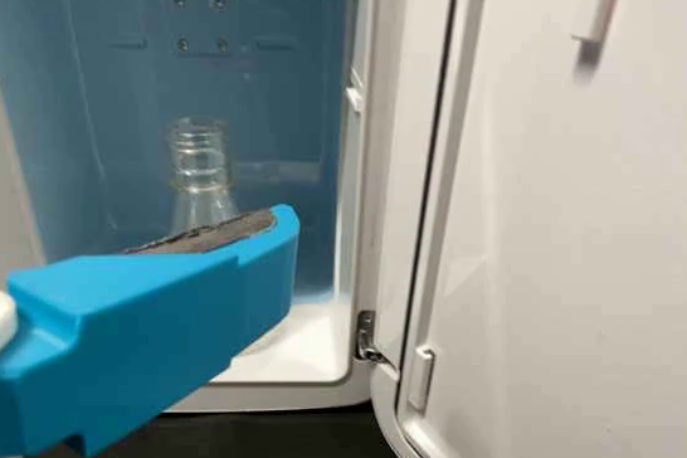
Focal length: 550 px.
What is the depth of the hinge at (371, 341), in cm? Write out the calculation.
True size ≈ 2.8 cm
Opposite edges: (371, 311), (371, 361)
Apparent size = 361 - 311 = 50 px
Depth = focal length * true size / apparent size = 550 * 2.8 / 50 = 30.8 cm
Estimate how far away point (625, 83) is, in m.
0.153
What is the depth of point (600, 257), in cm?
17.1
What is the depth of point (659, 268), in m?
0.154
